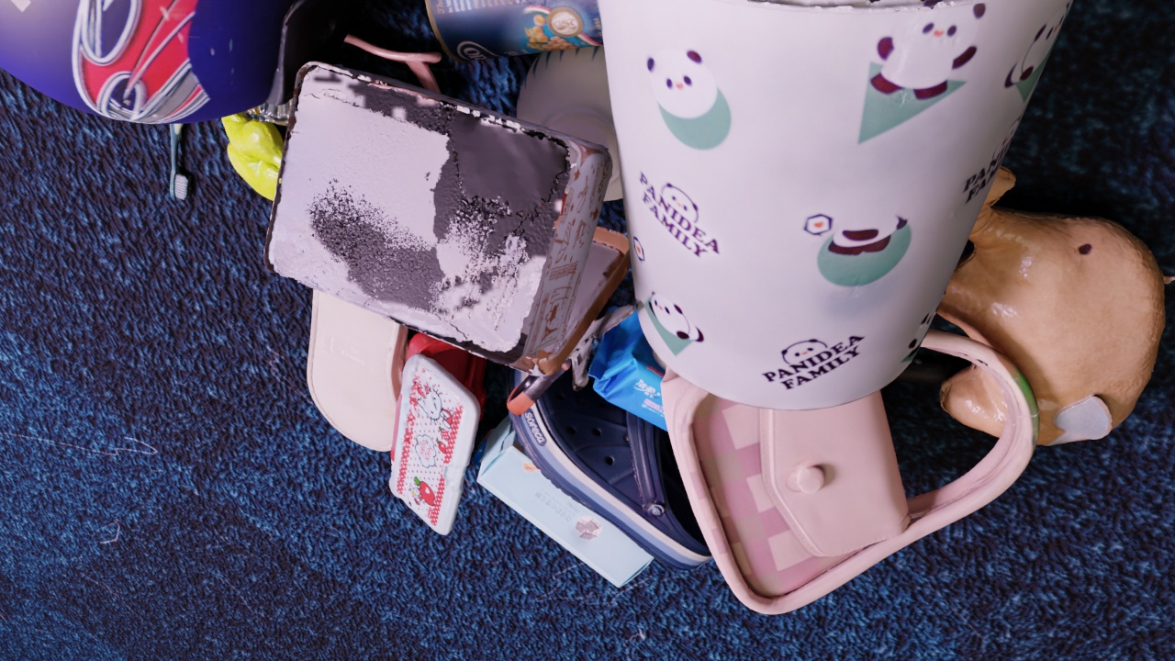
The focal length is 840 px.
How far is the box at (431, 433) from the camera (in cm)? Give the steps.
Edge pixels: (457, 348), (417, 515)
Actual size parallel to the image plane ≈ 15.6 cm
Size in the image = sqrt((457 - 417)^2 + (515 - 348)^2) = 172 px
Distance from the camera = focal length * actual size / size in the image = 840 * 15.6 / 172 = 76.2 cm
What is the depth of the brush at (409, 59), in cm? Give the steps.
Edge pixels: (244, 114), (432, 73)
Actual size parallel to the image plane ≈ 13.8 cm
Size in the image = sqrt((432 - 244)^2 + (114 - 73)^2) = 192 px
Distance from the camera = focal length * actual size / size in the image = 840 * 13.8 / 192 = 60.4 cm
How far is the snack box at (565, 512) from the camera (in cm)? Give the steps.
Edge pixels: (485, 441), (631, 580)
Actual size parallel to the image plane ≈ 18.3 cm
Size in the image = sqrt((631 - 485)^2 + (580 - 441)^2) = 202 px
Distance from the camera = focal length * actual size / size in the image = 840 * 18.3 / 202 = 76.1 cm
